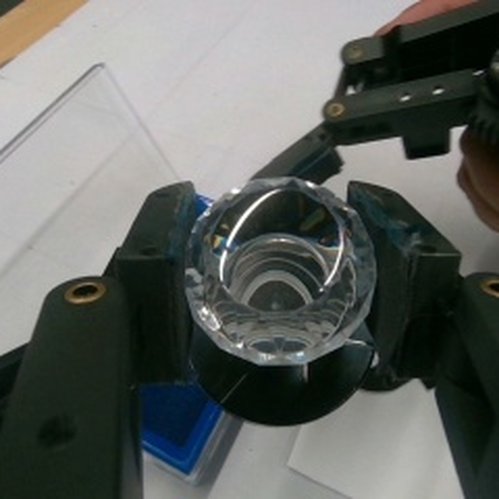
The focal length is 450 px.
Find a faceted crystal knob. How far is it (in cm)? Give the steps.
Location: (279, 248)
Edge pixels: (280, 179), (280, 364)
Size in pixels = 364 - 179 = 185 px
Physical size ≈ 4.1 cm
Depth = focal length * physical size / size in pixels = 450 * 4.1 / 185 = 10.0 cm
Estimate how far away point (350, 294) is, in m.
0.094
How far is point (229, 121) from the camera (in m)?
0.324
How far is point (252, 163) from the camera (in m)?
0.299
